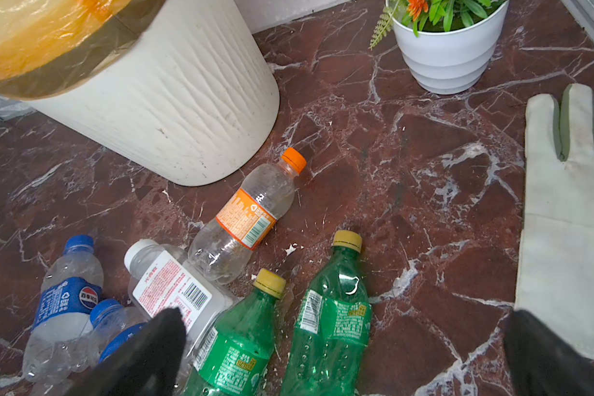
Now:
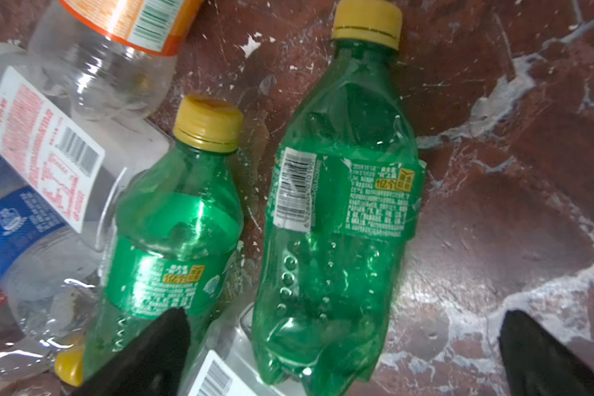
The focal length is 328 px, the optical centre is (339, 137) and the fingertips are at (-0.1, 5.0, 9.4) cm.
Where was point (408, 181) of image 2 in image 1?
[363, 310]
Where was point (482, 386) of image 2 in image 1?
out of view
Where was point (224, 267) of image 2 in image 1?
[262, 371]
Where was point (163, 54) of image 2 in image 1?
[251, 249]
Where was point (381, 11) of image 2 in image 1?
[354, 236]
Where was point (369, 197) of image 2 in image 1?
[345, 319]
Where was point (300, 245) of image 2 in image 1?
[312, 340]
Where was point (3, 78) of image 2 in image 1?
[158, 256]
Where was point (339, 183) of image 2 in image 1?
[331, 313]
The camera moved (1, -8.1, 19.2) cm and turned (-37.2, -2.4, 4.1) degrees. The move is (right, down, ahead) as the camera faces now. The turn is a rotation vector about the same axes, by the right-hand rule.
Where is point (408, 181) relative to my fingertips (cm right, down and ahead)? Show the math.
Same point in image 1: (363, 310)
Lens distortion: small, but non-square pixels can throw off triangulation
Estimated depth ≈ 13.5 cm
Right of the camera = (x - centre x) * depth / focal length = (408 - 339) * 13.5 / 328 = 2.8 cm
Down from the camera = (y - centre y) * depth / focal length = (181 - 137) * 13.5 / 328 = 1.8 cm
Offset = (right, down, depth) - fingertips = (2.8, 1.8, 13.5) - (-0.1, 5.0, 9.4) = (2.9, -3.2, 4.1) cm
Between the fingers? no
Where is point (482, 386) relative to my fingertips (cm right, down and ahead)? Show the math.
Same point in image 1: out of view, so can't triangulate
Estimated depth ≈ 15.8 cm
Right of the camera ≈ 7.0 cm
Down from the camera ≈ 11.3 cm
Offset = (right, down, depth) - fingertips = (7.0, 11.3, 15.8) - (-0.1, 5.0, 9.4) = (7.1, 6.3, 6.4) cm
Between the fingers? no
